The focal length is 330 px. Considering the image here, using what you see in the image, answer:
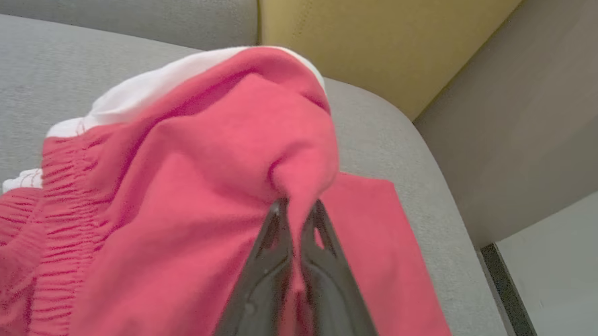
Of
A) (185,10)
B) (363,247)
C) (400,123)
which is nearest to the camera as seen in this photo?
(363,247)

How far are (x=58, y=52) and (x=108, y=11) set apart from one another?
7.36 inches

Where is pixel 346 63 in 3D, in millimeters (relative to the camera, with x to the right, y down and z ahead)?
(66, -146, 471)

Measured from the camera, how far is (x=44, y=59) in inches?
9.85

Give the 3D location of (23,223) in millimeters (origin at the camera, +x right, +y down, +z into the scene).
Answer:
(-107, 21, 123)

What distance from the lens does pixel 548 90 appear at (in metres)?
0.429

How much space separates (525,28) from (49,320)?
0.581 m

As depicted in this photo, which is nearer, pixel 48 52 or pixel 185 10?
pixel 48 52

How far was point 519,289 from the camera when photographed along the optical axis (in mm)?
706

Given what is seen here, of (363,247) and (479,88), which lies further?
(479,88)

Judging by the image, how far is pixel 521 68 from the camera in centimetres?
46.2

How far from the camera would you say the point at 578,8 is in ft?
1.308

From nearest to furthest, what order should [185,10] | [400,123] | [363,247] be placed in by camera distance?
[363,247], [400,123], [185,10]

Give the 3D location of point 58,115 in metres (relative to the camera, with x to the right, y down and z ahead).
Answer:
(-0.162, -0.035, 0.219)

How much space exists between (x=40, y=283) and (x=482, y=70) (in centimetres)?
58.1

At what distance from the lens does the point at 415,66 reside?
0.488 m

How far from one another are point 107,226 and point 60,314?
0.114 feet

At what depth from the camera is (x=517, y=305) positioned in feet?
2.292

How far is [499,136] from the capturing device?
492 mm

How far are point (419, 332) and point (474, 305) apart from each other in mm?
88

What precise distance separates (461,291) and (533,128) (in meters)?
0.305

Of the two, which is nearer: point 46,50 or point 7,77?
point 7,77

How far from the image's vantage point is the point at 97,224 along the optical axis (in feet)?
0.391
